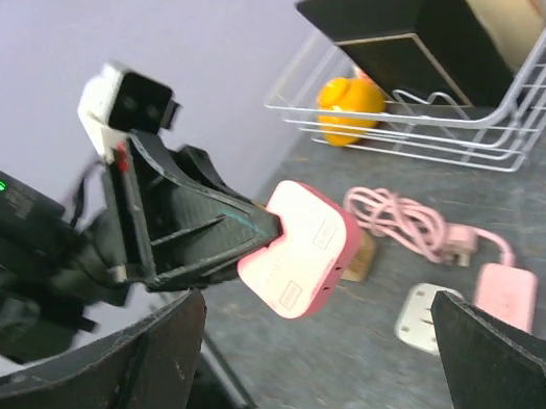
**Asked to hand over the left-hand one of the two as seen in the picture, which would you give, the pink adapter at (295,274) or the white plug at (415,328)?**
the pink adapter

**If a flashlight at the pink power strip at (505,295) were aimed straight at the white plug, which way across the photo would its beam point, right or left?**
left

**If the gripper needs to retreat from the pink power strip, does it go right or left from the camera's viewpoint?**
left

